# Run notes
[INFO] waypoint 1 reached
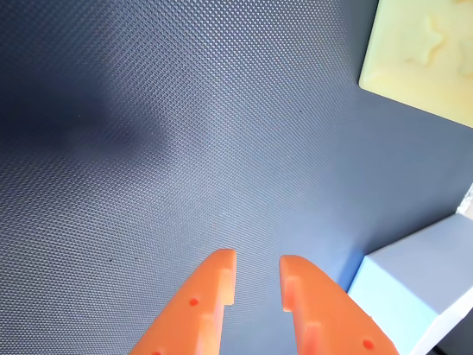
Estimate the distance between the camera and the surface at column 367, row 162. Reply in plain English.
Estimated at 0.255 meters.
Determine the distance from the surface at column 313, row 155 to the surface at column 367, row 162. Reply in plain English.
My estimate is 0.070 meters.
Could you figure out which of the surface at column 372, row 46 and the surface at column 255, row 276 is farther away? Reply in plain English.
The surface at column 255, row 276 is the more distant one.
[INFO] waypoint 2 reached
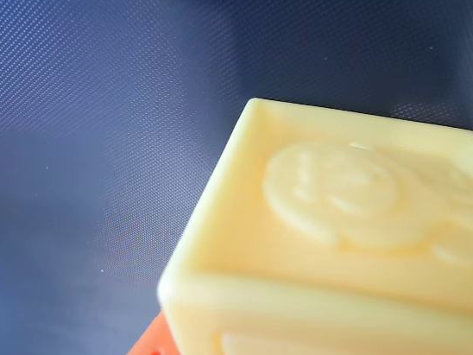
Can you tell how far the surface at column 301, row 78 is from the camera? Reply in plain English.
0.139 meters or so.
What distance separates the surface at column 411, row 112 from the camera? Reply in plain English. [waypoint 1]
It's 0.257 meters away.
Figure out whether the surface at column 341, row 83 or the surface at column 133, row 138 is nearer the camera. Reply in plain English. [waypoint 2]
Should be the surface at column 341, row 83.
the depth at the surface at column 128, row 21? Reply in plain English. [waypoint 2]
It's 0.138 meters away.
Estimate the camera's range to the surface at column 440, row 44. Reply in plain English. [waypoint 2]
The camera is 0.120 meters from the surface at column 440, row 44.
